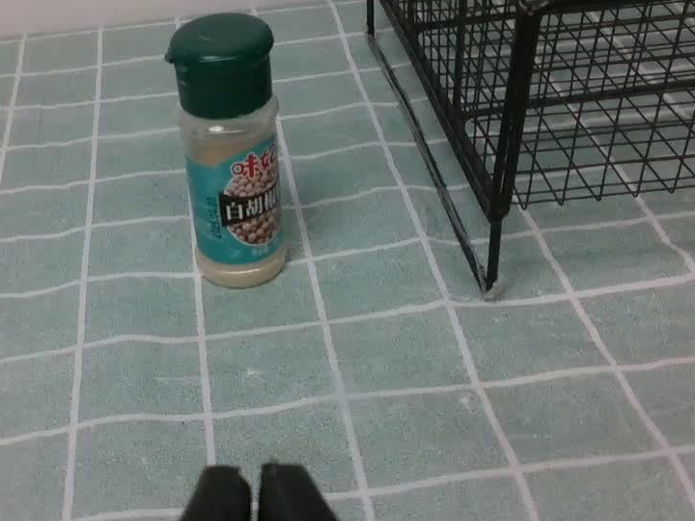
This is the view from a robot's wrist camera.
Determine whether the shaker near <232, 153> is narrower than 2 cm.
no
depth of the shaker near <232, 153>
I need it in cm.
31.8 cm
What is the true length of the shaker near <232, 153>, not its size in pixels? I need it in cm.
10.6 cm
